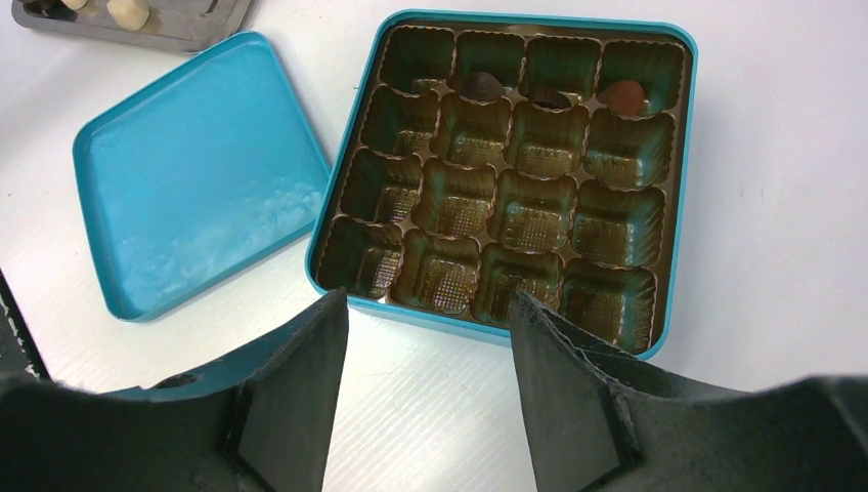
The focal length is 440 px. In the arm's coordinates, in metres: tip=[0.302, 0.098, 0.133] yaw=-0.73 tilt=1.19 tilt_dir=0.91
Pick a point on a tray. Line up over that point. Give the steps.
Tray: at (502, 195)
Where the gripper would land: (454, 325)
Error right in the image ~ 0.027 m
Error up in the image ~ 0.081 m
Image right, in the arm's axes = (cos(yaw), sin(yaw)) = (cos(-0.73), sin(-0.73)) = (0.745, -0.667)
Image up, in the arm's axes = (-sin(yaw), cos(yaw)) = (0.667, 0.745)
Move = error right * image right + error up * image up = 0.027 * (0.745, -0.667) + 0.081 * (0.667, 0.745) = (0.074, 0.042) m
Goal = tip + move = (0.302, 0.098) + (0.074, 0.042) = (0.376, 0.140) m
Distance to move = sqrt(0.074**2 + 0.042**2) = 0.085 m
Lined up before moving (within 0.02 m)? 0.085 >= 0.02, so no
